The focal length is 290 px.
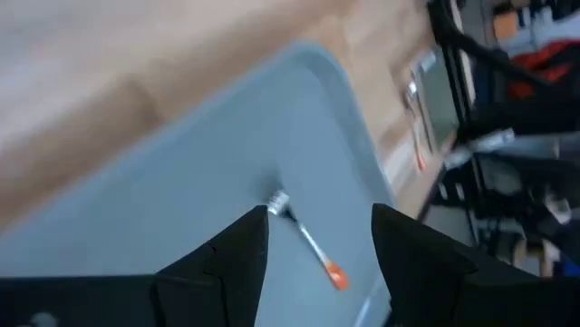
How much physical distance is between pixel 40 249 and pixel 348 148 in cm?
31.1

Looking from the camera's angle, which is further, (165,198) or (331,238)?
(331,238)

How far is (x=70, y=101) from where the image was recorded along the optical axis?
0.184 m

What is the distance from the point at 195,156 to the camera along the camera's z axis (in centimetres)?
23.9

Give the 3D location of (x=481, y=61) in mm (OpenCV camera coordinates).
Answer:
(377, -209, 580)

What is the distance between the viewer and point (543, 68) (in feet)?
5.356

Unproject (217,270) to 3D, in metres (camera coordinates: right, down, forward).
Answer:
(-0.016, 0.022, 0.061)

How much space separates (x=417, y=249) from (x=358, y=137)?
1.003 ft

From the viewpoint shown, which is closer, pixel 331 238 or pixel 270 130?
pixel 270 130

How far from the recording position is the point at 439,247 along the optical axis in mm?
71

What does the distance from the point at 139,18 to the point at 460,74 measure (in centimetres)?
66.2

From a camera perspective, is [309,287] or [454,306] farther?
[309,287]

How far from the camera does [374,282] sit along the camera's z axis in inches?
16.77

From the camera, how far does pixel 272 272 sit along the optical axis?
29.3 centimetres

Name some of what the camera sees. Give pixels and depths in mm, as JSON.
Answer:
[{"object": "fork", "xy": [308, 241], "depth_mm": 329}]

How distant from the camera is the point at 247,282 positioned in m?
0.076

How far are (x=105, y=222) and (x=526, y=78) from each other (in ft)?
2.312

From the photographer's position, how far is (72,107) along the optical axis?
0.185 meters
